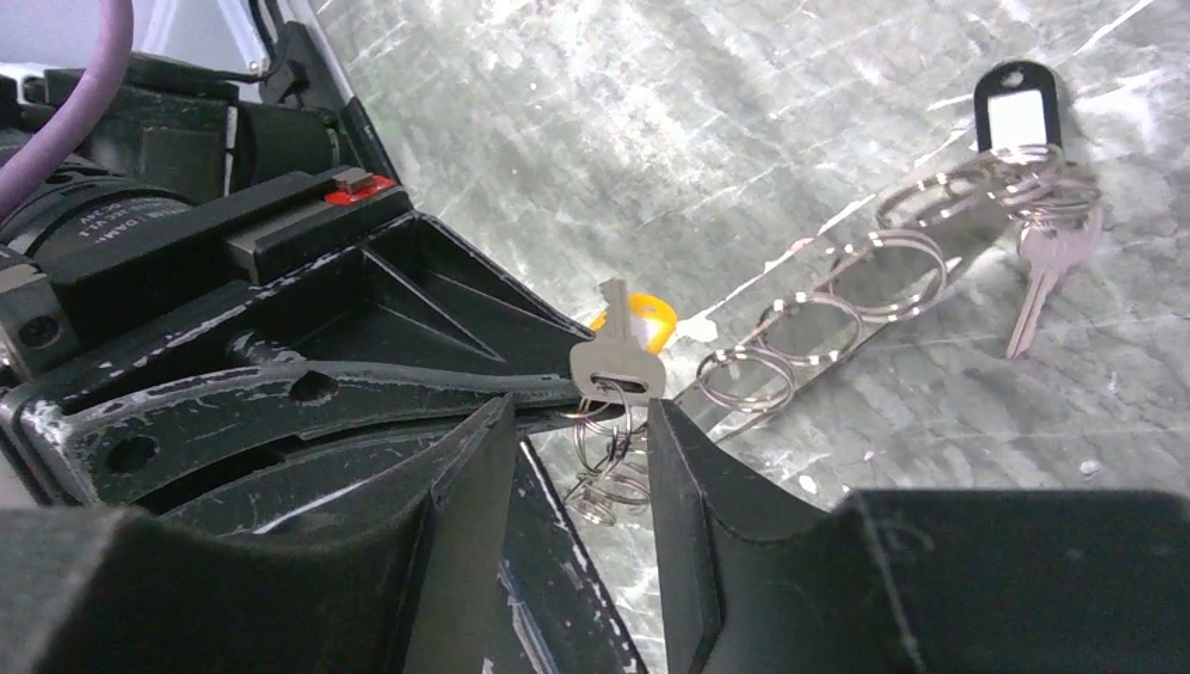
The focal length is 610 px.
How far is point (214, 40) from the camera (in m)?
0.50
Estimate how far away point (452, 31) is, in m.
0.34
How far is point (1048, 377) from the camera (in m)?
0.20
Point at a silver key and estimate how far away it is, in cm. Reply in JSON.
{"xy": [609, 358], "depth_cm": 15.7}
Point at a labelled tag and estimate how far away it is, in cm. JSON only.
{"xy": [1018, 120], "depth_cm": 19.5}
